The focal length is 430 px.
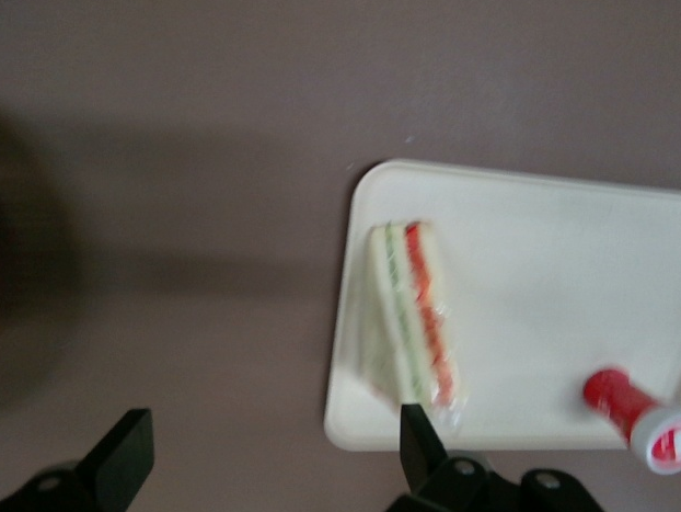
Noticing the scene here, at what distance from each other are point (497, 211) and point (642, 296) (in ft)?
0.58

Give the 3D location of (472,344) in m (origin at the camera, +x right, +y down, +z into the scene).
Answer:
(0.122, 0.082, 0.390)

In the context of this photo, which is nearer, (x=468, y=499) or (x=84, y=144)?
(x=468, y=499)

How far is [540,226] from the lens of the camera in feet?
1.20

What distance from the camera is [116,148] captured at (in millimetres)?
304

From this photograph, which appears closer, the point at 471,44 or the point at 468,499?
the point at 468,499

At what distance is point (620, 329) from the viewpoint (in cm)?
40.7

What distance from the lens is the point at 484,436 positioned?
42.4 centimetres

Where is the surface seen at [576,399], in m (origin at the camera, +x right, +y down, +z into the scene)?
(0.239, 0.145, 0.426)

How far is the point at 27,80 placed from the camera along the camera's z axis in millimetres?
285

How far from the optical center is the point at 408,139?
13.00 inches

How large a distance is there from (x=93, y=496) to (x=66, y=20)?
29.8 cm

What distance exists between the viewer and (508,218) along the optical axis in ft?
1.18

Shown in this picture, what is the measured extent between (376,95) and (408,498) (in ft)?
0.94

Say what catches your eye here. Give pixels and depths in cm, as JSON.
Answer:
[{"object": "small red-capped bottle", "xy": [633, 414], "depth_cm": 35.8}, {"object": "sandwich", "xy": [413, 316], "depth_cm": 30.5}, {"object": "cream tray", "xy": [534, 234], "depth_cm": 36.6}]

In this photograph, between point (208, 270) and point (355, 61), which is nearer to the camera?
point (355, 61)

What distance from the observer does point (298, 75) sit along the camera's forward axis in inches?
12.05

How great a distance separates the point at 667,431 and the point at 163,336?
415mm
